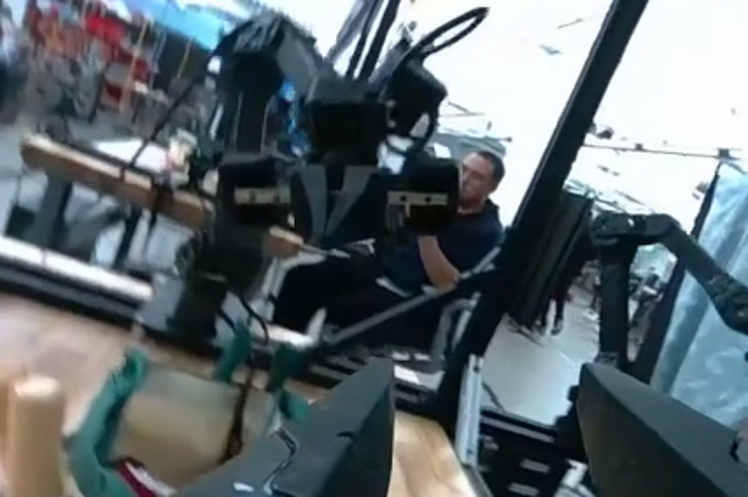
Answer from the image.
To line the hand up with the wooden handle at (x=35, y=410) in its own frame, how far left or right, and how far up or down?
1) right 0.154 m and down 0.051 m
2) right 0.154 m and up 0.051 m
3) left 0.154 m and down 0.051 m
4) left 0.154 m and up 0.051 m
3
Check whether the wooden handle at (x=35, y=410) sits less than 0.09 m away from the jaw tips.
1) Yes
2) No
2
